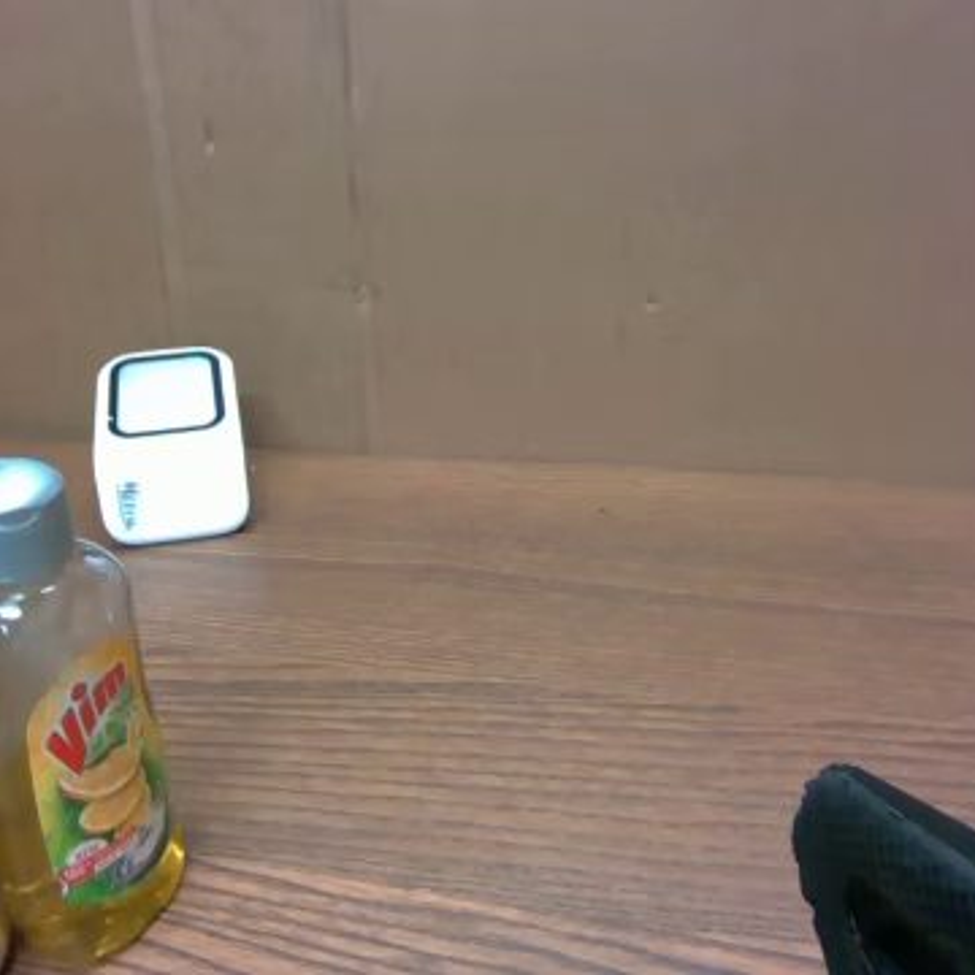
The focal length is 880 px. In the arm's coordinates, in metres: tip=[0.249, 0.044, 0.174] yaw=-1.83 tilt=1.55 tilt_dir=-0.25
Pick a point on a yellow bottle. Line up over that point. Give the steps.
Yellow bottle: pixel (52, 721)
Spot straight below the gripper: below the picture
Offset right in the picture ≈ -0.097 m
Offset up in the picture ≈ 0.122 m
Picture right, in the arm's axes = (cos(yaw), sin(yaw)) = (cos(-1.83), sin(-1.83)) = (-0.256, -0.967)
Picture up, in the arm's axes = (-sin(yaw), cos(yaw)) = (0.967, -0.256)
Move = offset right × picture right + offset up × picture up = -0.097 × (-0.256, -0.967) + 0.122 × (0.967, -0.256) = (0.143, 0.063) m
Goal = tip + move = (0.249, 0.044) + (0.143, 0.063) = (0.392, 0.107) m
Length of the move = √(0.143² + 0.063²) = 0.156 m
Already lined up (within 0.02 m)? 0.156 ≥ 0.02, so no
